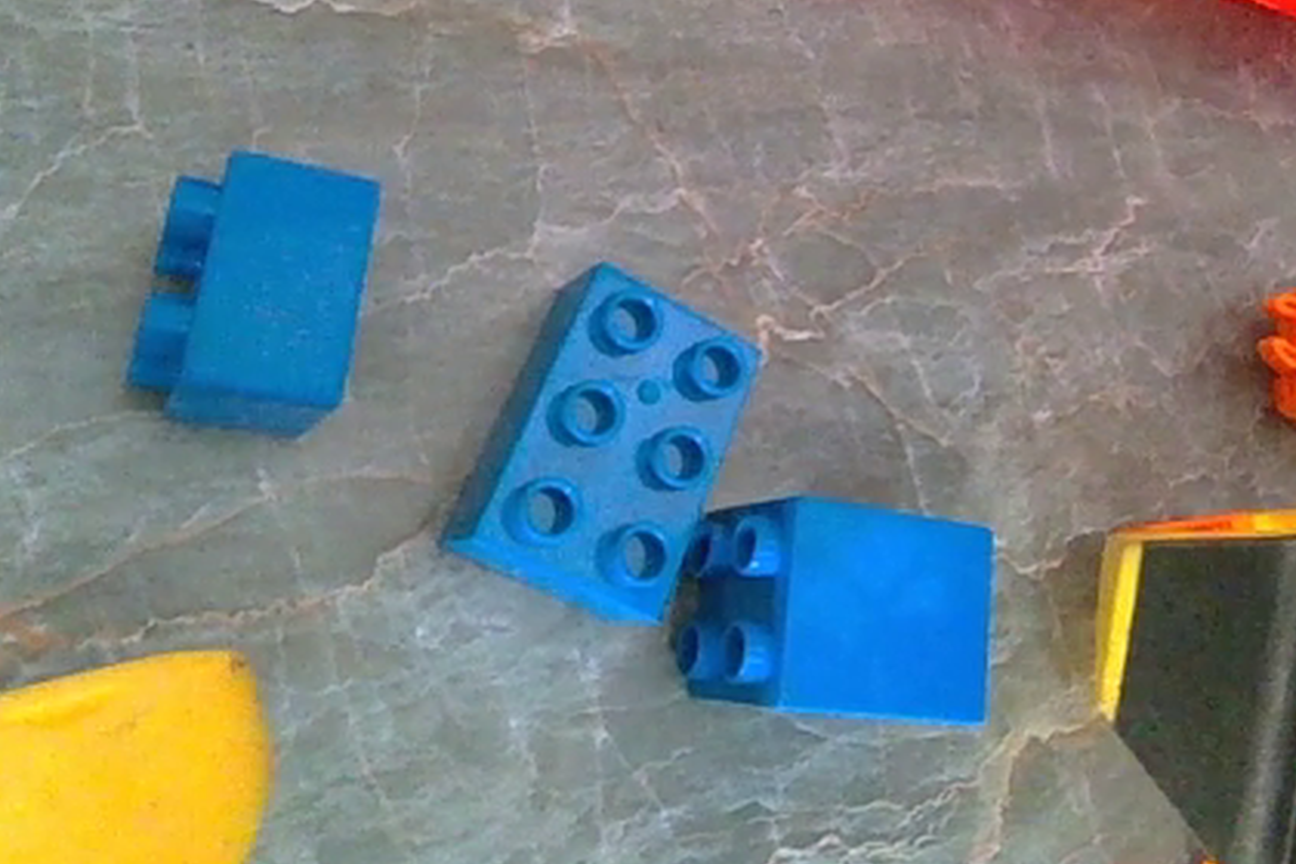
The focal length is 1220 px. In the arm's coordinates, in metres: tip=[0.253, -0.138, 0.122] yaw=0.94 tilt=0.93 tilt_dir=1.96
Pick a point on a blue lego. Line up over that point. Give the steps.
Blue lego: at (263, 254)
Spot straight below the gripper: (440, 677)
Gap right in the picture ~ -0.036 m
Gap up in the picture ~ 0.053 m
Picture right, in the arm's axes = (cos(yaw), sin(yaw)) = (cos(0.94), sin(0.94)) = (0.590, 0.808)
Picture up, in the arm's axes = (-sin(yaw), cos(yaw)) = (-0.808, 0.590)
Move = gap right * picture right + gap up * picture up = -0.036 * (0.590, 0.808) + 0.053 * (-0.808, 0.590) = (-0.064, 0.002) m
Goal = tip + move = (0.253, -0.138) + (-0.064, 0.002) = (0.189, -0.136) m
Length of the move = sqrt((-0.064)**2 + 0.002**2) = 0.064 m
Lined up already (within 0.02 m)? 0.064 >= 0.02, so no
